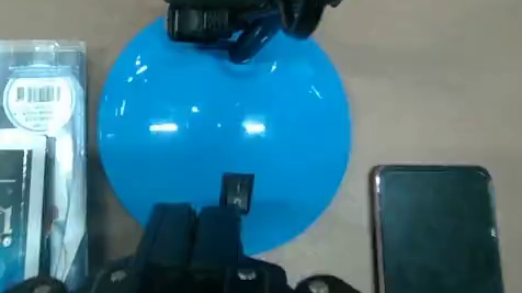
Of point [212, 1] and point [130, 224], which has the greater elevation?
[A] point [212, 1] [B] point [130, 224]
A
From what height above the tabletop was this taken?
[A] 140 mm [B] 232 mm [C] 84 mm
B
